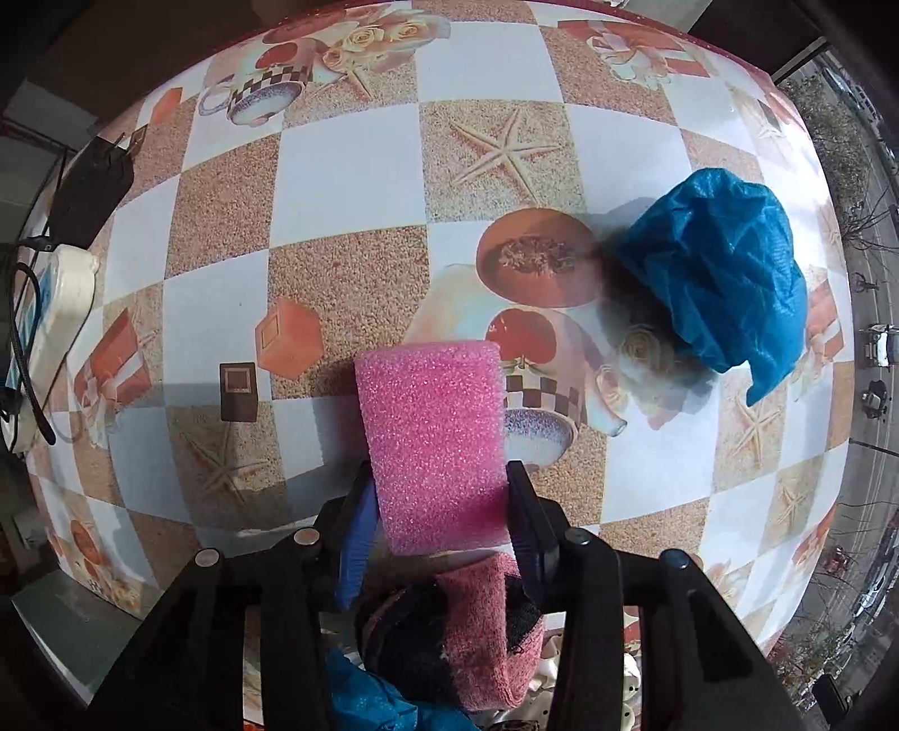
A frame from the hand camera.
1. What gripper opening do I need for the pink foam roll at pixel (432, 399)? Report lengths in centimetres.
4.1
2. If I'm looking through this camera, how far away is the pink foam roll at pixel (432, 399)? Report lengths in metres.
0.102
